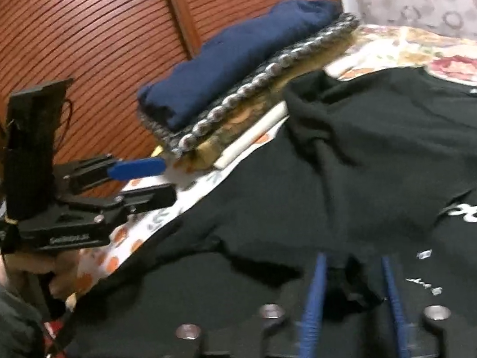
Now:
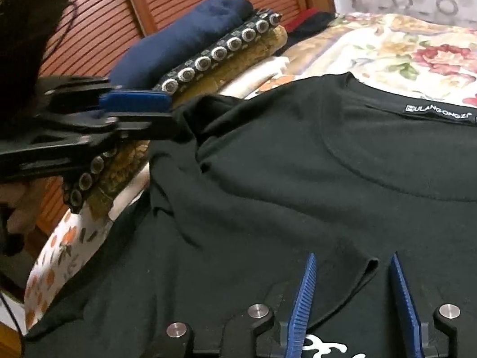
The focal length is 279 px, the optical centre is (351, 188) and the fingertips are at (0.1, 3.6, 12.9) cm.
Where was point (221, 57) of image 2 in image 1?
[323, 45]
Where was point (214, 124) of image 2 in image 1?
[329, 92]
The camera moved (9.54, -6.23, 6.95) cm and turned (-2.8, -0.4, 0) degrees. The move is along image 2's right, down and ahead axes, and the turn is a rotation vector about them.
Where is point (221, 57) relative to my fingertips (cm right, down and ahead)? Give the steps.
Match in image 1: (323, 45)
Lens distortion: too large to triangulate
Depth: about 23.3 cm
Right of the camera: about -12.9 cm
Down from the camera: about -13.0 cm
Offset = (right, down, depth) - fingertips = (-12.9, -13.0, 23.3) - (0.1, 3.6, 12.9) = (-13.0, -16.6, 10.4) cm
Between the fingers? no
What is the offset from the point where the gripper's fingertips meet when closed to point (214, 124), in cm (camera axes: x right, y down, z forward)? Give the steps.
Match in image 1: (329, 92)
Lens distortion: too large to triangulate
Depth: about 21.2 cm
Right of the camera: about -11.6 cm
Down from the camera: about -5.4 cm
Offset = (right, down, depth) - fingertips = (-11.6, -5.4, 21.2) - (0.1, 3.6, 12.9) = (-11.7, -9.0, 8.3) cm
Between the fingers? no
